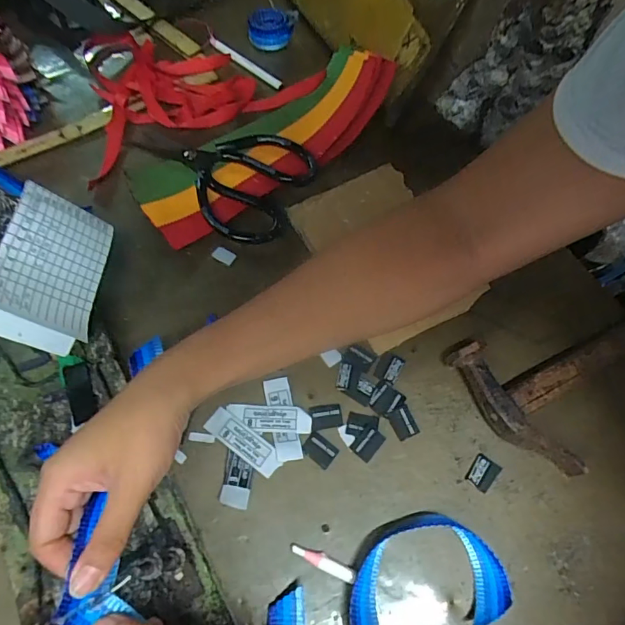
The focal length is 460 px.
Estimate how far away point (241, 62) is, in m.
0.521
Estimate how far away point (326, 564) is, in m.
0.309
